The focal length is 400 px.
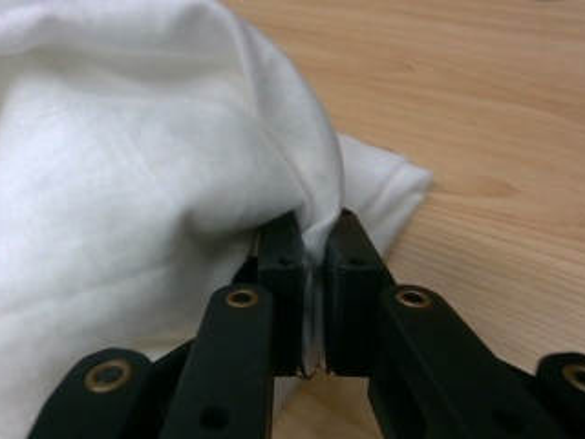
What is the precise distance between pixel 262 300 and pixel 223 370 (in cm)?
1.8

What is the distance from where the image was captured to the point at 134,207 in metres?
0.082

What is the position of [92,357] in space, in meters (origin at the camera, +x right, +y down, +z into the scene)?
(-0.030, 0.021, 0.057)

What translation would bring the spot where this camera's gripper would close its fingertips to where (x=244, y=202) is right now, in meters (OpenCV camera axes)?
(-0.012, -0.010, -0.022)

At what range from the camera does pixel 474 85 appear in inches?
8.29

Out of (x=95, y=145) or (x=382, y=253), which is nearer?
(x=95, y=145)

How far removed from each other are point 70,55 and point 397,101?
16.5 centimetres

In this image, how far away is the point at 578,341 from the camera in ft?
0.448

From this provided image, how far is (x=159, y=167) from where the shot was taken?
0.278 feet

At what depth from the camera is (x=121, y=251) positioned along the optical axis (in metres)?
0.081

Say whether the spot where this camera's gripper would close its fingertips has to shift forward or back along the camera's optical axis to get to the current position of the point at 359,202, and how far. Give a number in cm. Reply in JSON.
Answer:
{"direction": "forward", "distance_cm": 5.9}

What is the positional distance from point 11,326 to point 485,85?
22.3 centimetres

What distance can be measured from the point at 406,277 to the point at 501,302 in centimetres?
3.3

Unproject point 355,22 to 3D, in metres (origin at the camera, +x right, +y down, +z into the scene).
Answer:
(0.040, -0.126, 0.258)

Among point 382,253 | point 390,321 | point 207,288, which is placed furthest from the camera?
point 382,253

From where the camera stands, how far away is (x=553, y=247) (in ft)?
0.512

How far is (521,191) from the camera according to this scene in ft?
0.564

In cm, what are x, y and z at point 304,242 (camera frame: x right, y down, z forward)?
(0.3, 0.5, 9.5)

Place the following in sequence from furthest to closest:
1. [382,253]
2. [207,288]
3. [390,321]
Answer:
1. [382,253]
2. [207,288]
3. [390,321]

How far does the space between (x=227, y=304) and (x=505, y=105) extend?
0.187 meters

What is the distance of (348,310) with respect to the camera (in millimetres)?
77

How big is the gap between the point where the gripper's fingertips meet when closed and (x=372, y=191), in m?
0.072

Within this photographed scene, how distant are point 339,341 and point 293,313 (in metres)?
0.010

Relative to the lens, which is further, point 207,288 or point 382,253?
point 382,253

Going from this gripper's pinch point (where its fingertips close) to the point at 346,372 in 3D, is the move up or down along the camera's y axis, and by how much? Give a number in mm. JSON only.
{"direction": "down", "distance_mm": 24}

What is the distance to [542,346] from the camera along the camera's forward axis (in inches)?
5.40
